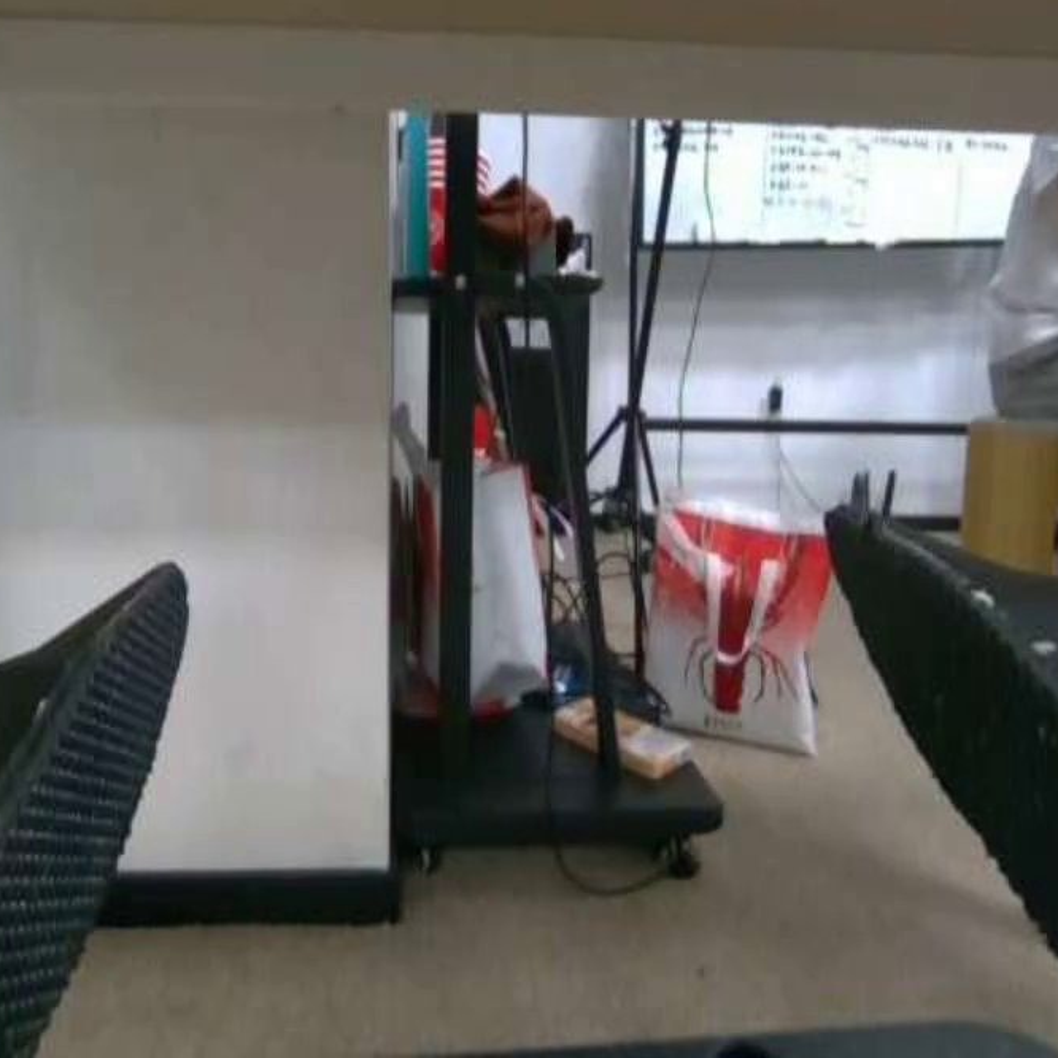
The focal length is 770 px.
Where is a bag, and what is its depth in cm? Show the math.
Location: (741, 579)
Edges: (650, 618), (810, 632)
Size in pixels = sqrt((810 - 650)^2 + (632 - 618)^2) = 161 px
Real size ≈ 25.6 cm
Depth = focal length * real size / size in pixels = 770 * 25.6 / 161 = 122.4 cm
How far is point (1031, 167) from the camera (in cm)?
173.6
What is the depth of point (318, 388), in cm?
80.9
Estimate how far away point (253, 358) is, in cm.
80.0
